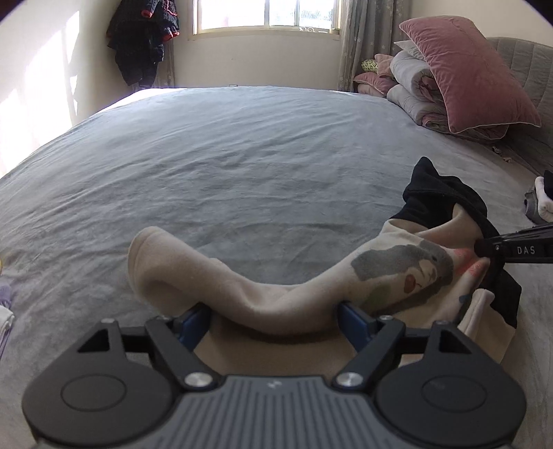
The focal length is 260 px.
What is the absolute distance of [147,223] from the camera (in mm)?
308

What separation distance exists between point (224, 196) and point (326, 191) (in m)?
0.169

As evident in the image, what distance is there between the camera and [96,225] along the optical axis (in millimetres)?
295

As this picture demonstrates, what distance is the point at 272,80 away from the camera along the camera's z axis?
2.106 metres

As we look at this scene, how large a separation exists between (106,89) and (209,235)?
2.243 meters

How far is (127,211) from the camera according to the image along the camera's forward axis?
12.77 inches

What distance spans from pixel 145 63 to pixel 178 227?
2201mm

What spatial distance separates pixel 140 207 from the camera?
336 mm

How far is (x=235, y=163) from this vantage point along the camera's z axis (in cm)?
47.2

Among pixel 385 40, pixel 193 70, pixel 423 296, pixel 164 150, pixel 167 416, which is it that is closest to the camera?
pixel 167 416

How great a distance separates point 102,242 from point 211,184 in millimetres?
196

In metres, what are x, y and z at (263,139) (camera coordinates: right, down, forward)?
(-0.028, -0.256, 0.599)

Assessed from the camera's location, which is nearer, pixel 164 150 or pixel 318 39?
pixel 164 150

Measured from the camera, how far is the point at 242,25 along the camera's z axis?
181.7cm

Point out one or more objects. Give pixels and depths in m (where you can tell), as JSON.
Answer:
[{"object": "bed", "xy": [242, 166], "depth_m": 0.464}, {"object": "cream sweater", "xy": [214, 280]}, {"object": "pink pillow", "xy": [463, 73], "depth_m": 0.606}]

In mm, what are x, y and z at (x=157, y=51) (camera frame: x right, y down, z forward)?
(-992, -1629, 1568)

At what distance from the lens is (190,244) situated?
0.289m
